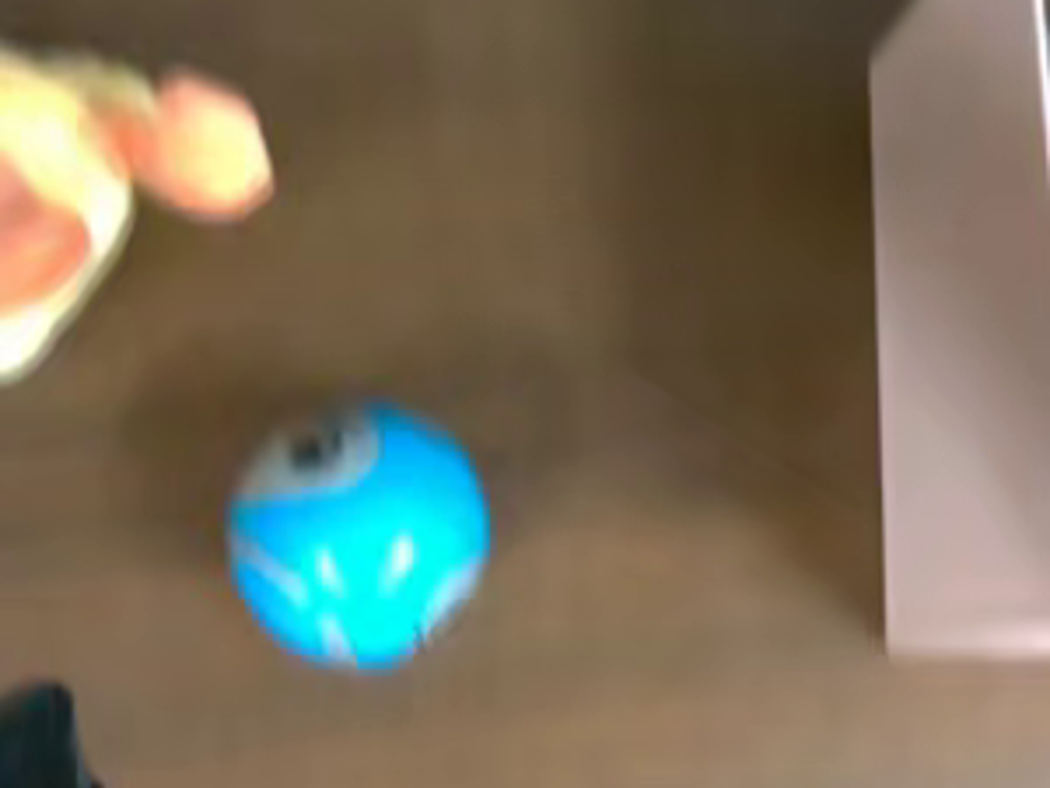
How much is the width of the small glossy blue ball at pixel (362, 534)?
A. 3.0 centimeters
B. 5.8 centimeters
B. 5.8 centimeters
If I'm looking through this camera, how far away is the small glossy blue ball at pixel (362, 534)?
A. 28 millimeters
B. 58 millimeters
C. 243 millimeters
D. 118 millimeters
C. 243 millimeters
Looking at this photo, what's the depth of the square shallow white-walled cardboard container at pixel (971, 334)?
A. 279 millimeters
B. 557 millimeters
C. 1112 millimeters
A. 279 millimeters
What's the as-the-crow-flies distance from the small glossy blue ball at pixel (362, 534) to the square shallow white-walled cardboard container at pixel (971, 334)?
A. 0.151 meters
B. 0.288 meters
A. 0.151 meters
